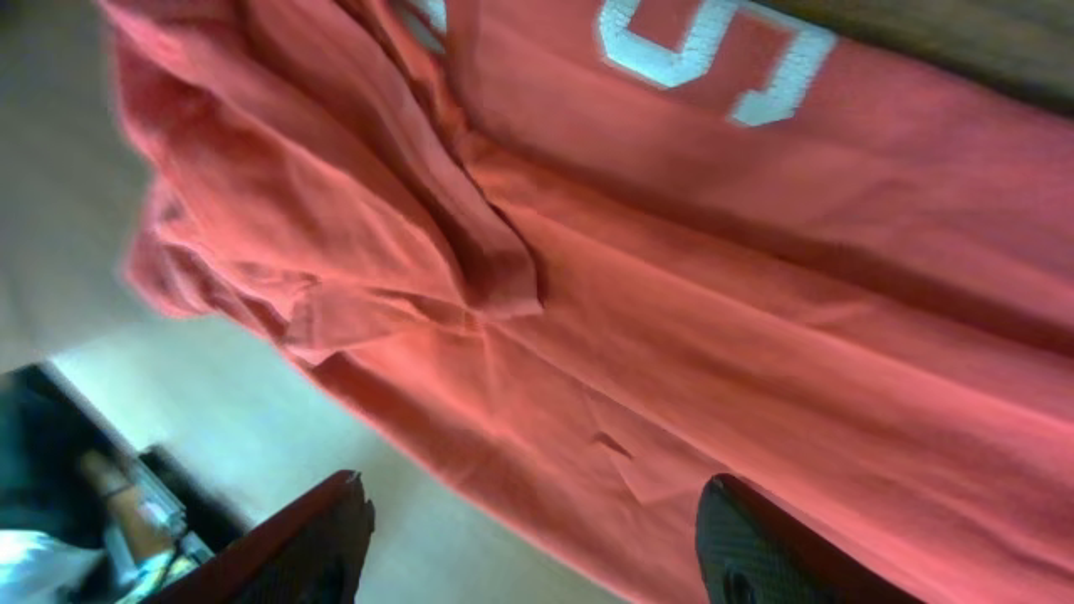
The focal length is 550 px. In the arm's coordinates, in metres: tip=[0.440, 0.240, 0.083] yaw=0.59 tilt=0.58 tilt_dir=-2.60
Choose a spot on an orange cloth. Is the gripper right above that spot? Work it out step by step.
Orange cloth: pixel (628, 296)
Spot straight below the gripper: (670, 349)
Gap right in the picture ≈ -0.013 m
Gap up in the picture ≈ 0.013 m
Picture right, in the arm's axes = (cos(yaw), sin(yaw)) = (cos(0.59), sin(0.59)) = (0.831, 0.556)
Picture up, in the arm's axes = (-sin(yaw), cos(yaw)) = (-0.556, 0.831)
Move = gap right * picture right + gap up * picture up = -0.013 * (0.831, 0.556) + 0.013 * (-0.556, 0.831) = (-0.018, 0.004) m
Goal = tip + move = (0.440, 0.240) + (-0.018, 0.004) = (0.422, 0.244) m
Length of the move = sqrt((-0.018)^2 + 0.004^2) = 0.018 m
Lined up (within 0.02 m)? 0.018 < 0.02, so yes
